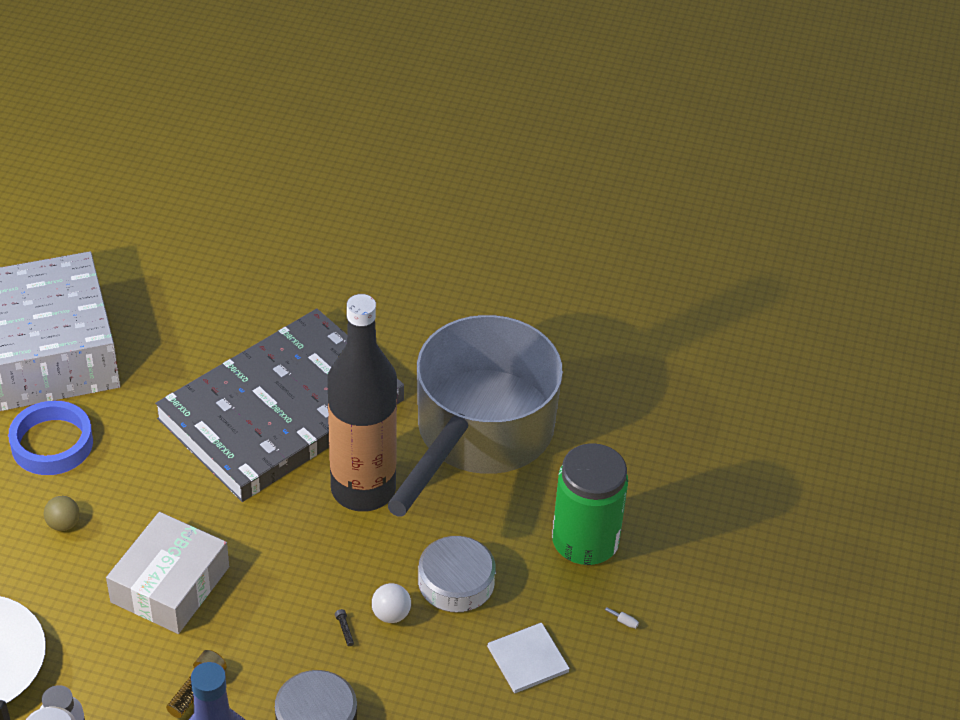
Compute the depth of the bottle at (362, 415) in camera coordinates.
I'd estimate 2.06 meters.
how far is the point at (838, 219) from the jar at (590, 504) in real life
It's about 0.70 meters.
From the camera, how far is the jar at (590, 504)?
Estimated at 2.06 meters.
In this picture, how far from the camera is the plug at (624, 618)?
The depth is 2.08 meters.
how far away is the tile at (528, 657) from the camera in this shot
Approximately 2.05 meters.
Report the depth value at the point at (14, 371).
Somewhere near 2.23 meters.
